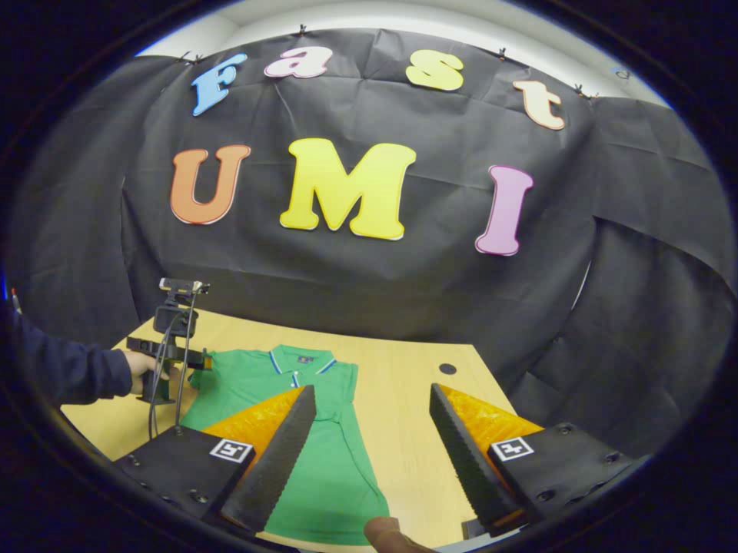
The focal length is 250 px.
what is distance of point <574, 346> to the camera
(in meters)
About 0.658 m.

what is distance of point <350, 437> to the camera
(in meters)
About 0.373 m.

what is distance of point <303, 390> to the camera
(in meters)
About 0.136 m.

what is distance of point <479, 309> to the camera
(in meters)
About 0.746 m.

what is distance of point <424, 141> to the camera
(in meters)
About 0.611 m.

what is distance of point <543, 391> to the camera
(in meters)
About 0.725 m.

